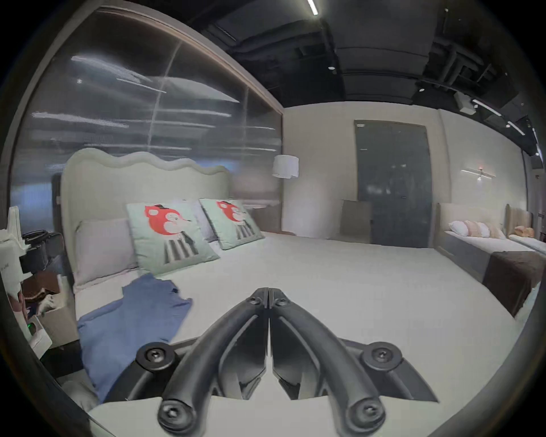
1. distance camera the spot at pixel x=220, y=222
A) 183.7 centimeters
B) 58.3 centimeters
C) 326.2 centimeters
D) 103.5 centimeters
D
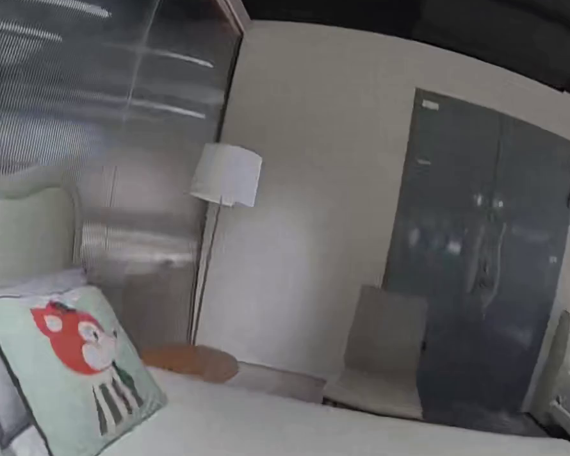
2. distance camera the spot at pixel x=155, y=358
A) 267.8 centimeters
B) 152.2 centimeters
B
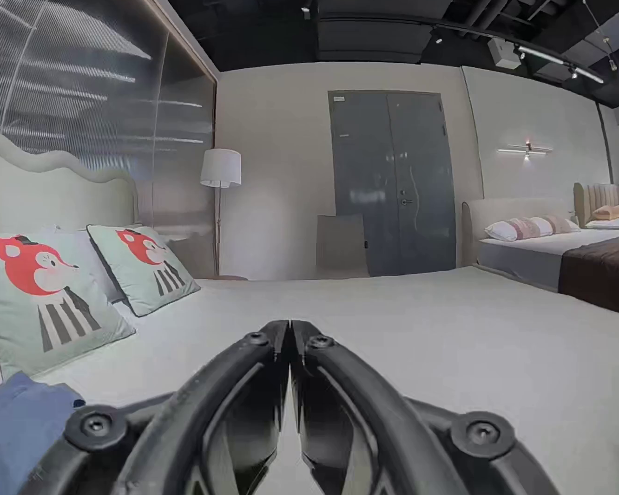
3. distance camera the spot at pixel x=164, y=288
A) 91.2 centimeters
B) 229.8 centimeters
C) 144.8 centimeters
A
